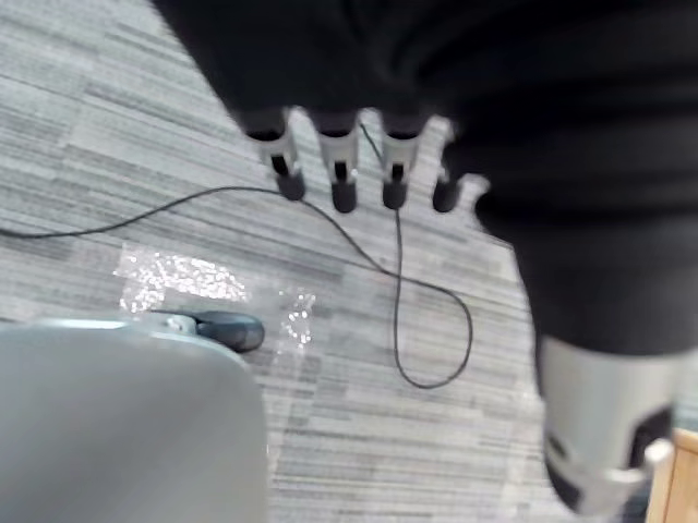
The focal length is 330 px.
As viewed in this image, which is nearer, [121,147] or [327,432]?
[121,147]

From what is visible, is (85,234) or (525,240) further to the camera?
(85,234)

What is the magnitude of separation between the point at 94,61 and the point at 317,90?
0.63 metres

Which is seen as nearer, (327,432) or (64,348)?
(64,348)

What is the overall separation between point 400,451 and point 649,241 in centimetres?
68.4

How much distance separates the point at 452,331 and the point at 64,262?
0.66 meters

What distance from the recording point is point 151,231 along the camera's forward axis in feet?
1.64

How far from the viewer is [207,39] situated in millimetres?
56

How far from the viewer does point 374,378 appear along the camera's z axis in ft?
2.03

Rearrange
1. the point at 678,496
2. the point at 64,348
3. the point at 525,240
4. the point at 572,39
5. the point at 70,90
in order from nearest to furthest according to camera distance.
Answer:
1. the point at 572,39
2. the point at 525,240
3. the point at 64,348
4. the point at 70,90
5. the point at 678,496

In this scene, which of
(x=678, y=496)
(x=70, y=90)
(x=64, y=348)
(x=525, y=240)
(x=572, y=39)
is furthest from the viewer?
(x=678, y=496)

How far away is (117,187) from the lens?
1.607ft

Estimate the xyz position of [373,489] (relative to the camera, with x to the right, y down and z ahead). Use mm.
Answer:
(27, 409, 613)

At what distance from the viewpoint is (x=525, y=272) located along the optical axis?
0.239 feet

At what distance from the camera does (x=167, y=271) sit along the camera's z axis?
508mm

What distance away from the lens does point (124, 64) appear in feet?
1.63

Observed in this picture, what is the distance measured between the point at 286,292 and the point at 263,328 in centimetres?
7.1

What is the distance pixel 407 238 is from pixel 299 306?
0.25 meters

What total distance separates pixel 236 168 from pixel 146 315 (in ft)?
0.88

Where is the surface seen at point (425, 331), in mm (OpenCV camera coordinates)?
(134, 121, 654)

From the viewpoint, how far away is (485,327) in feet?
2.29

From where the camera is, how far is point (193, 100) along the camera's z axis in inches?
20.63

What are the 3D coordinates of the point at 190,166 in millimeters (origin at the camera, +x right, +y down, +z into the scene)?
(-268, -167, 520)
